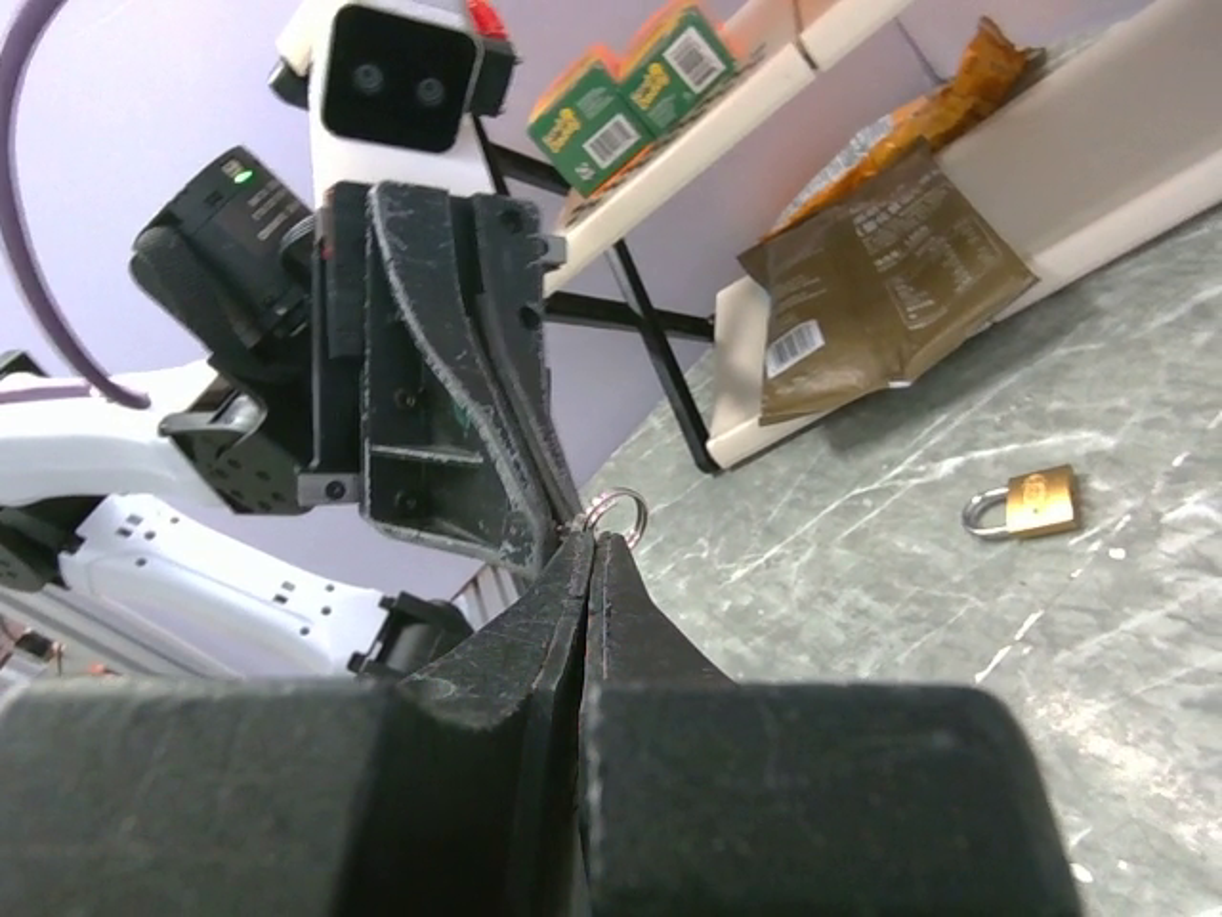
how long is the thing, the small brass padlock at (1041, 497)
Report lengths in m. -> 0.061m
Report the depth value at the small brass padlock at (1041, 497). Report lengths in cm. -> 38.1cm
